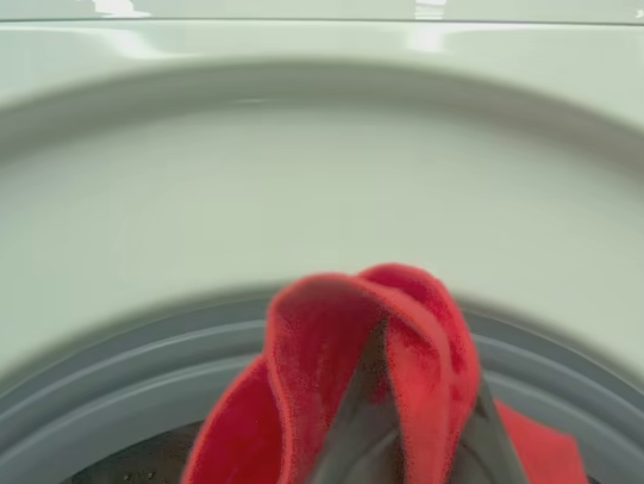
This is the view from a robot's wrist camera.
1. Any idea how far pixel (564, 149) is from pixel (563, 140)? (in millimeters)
approx. 3 mm
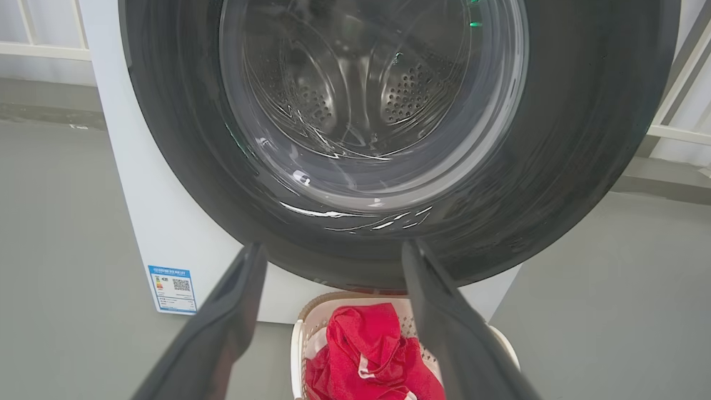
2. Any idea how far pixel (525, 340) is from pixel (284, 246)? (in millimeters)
approx. 536 mm
